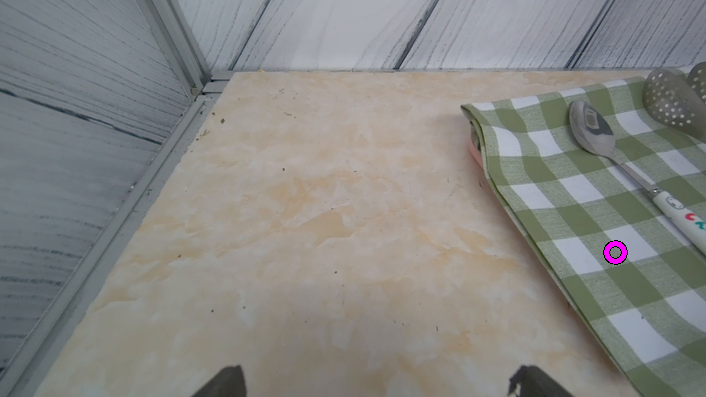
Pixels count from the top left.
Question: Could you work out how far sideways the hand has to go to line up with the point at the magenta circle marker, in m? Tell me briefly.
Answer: From here, 0.157 m to the right.

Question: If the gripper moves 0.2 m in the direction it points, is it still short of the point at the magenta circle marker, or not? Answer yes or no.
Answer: No

